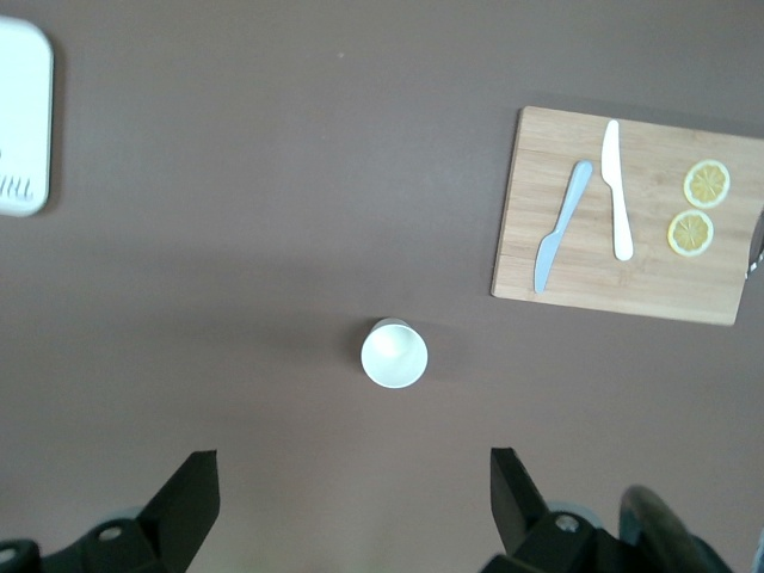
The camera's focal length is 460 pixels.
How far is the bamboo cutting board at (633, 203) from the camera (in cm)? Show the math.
Physical size: about 24.0 cm
Edges: (618, 312), (645, 123)
Size in the image = sqrt((645 - 618)^2 + (312 - 123)^2) = 191 px
Depth = focal length * physical size / size in the image = 460 * 24.0 / 191 = 57.8 cm
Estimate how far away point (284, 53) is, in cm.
55.4
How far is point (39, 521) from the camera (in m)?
0.645
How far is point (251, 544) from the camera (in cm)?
66.0
